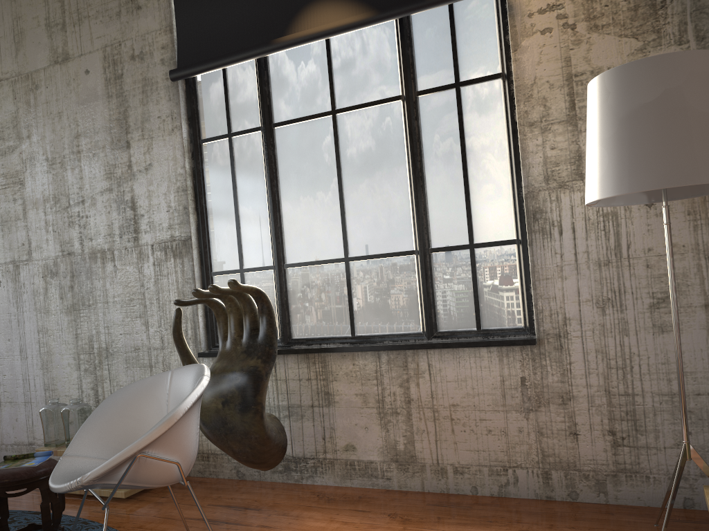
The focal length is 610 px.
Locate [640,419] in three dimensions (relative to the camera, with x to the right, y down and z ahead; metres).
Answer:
(1.61, 0.76, 3.45)

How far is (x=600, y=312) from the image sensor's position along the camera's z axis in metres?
3.52

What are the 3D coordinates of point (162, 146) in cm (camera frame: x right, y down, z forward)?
(-151, -109, 482)

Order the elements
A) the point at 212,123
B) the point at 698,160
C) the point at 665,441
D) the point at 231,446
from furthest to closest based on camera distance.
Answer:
the point at 212,123 > the point at 231,446 > the point at 665,441 > the point at 698,160

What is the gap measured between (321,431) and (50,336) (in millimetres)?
2750

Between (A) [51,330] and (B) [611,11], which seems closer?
(B) [611,11]

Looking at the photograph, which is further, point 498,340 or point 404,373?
point 404,373

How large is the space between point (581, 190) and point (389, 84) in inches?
57.6

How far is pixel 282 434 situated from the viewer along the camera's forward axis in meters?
3.99

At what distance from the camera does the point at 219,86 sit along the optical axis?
15.4 ft

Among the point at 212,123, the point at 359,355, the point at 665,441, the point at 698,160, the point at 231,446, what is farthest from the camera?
the point at 212,123

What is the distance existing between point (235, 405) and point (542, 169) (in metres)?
2.35

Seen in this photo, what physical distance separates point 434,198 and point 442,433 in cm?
153

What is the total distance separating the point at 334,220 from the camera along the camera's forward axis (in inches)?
170

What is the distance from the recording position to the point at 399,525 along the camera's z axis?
138 inches

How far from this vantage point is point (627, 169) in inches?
103

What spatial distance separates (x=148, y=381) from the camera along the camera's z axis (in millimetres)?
3513

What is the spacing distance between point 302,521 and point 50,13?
185 inches

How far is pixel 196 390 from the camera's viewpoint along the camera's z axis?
2909 mm

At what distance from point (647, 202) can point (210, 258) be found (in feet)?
10.2

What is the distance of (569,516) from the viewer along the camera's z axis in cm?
341

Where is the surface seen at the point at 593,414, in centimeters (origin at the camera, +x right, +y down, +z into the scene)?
(139, 75, 356)

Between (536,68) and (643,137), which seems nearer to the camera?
(643,137)
